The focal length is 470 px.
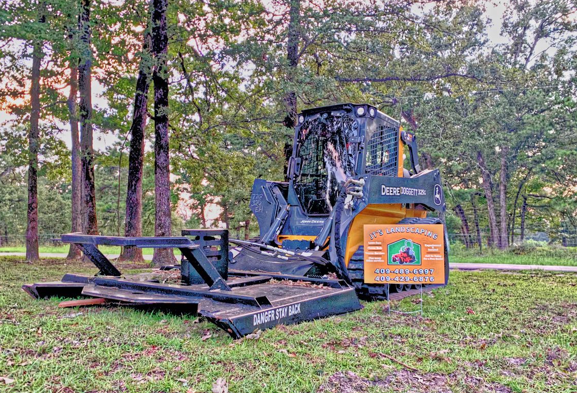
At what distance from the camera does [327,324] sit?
4863 millimetres

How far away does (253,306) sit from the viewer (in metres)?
4.48

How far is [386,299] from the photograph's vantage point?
6.71 m

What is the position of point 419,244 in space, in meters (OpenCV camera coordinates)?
(1.61, 0.59, 5.79)

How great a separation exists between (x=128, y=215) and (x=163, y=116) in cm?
289

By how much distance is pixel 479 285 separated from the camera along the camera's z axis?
8.98 metres

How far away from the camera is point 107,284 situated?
5.54 meters

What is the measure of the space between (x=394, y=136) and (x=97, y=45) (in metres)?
8.85

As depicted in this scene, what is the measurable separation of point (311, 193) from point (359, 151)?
110 cm

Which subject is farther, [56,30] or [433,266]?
[56,30]

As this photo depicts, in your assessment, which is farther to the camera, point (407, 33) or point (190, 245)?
point (407, 33)

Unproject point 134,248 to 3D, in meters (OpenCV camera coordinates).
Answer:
(-4.58, 1.54, 14.04)

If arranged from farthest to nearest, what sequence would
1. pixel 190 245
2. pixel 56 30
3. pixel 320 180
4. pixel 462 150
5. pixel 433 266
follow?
pixel 462 150
pixel 56 30
pixel 320 180
pixel 433 266
pixel 190 245

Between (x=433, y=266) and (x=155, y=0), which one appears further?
(x=155, y=0)

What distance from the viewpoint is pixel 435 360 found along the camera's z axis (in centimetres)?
380

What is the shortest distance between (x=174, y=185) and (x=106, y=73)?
18.1m

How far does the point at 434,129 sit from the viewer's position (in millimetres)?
22318

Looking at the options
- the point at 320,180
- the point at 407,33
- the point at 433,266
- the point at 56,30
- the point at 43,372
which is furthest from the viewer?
the point at 407,33

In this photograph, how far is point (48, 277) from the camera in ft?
29.4

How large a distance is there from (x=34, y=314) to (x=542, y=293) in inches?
290

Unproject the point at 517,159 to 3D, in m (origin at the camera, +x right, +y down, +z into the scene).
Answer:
(12.27, -1.98, 25.31)

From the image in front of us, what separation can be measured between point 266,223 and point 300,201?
68 cm

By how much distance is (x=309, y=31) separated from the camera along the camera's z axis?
1245 centimetres
